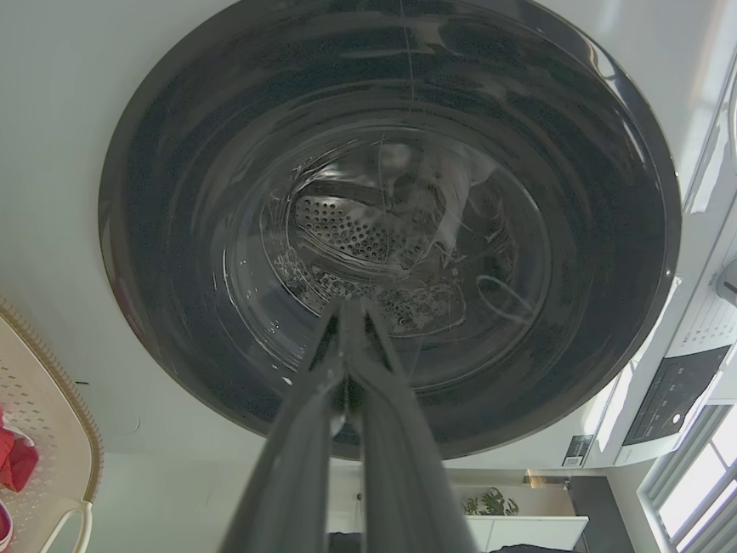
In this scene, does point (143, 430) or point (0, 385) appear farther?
point (143, 430)

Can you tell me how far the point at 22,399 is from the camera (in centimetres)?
41.4

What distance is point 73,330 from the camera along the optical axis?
1.528 ft

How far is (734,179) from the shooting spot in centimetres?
34.7

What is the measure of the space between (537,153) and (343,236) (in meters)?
0.194

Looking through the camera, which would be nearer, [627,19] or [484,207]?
[627,19]

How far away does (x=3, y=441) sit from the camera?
402mm

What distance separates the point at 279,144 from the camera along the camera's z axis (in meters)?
0.345

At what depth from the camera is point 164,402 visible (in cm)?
53.2

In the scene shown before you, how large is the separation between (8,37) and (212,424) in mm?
468

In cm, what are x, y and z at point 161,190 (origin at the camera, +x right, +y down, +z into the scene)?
(-17.7, -7.4, 34.9)

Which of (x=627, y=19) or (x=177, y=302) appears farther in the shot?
(x=177, y=302)

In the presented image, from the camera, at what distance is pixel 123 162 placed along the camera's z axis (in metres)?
0.338

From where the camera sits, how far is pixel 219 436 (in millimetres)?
560

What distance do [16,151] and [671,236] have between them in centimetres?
56.3

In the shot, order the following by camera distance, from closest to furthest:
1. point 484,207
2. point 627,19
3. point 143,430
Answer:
point 627,19 < point 484,207 < point 143,430

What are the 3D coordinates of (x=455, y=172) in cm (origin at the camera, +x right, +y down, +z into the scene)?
(7.5, -9.0, 36.8)

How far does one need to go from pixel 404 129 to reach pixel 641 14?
0.555 ft

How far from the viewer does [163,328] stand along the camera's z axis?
16.73 inches

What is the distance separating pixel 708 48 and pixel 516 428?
1.238 ft

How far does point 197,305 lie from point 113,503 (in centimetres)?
56.2

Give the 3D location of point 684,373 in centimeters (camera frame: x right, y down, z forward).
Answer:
(36.2, 11.2, 48.1)

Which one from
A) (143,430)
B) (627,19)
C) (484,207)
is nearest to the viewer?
(627,19)
